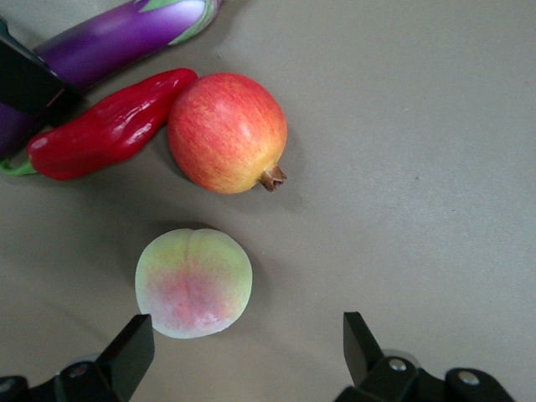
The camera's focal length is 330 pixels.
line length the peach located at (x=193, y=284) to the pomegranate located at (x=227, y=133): 9.3 centimetres
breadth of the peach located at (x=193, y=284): 7.5 centimetres
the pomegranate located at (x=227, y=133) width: 7.5 centimetres
